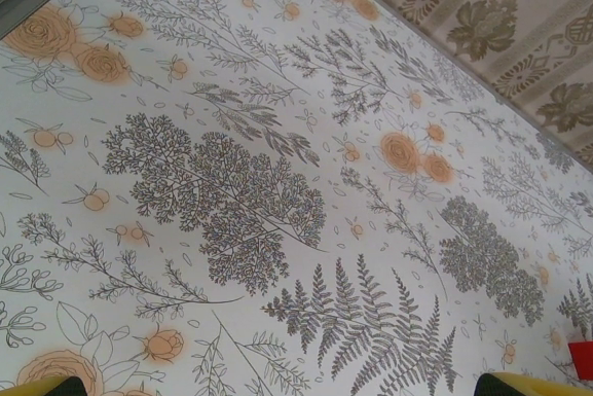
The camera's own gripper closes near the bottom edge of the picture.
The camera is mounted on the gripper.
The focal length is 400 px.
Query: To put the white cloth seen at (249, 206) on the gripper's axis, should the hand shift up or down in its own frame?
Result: down
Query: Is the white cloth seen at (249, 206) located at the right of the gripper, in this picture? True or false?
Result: false
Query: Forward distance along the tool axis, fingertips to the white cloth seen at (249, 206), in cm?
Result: 18.9
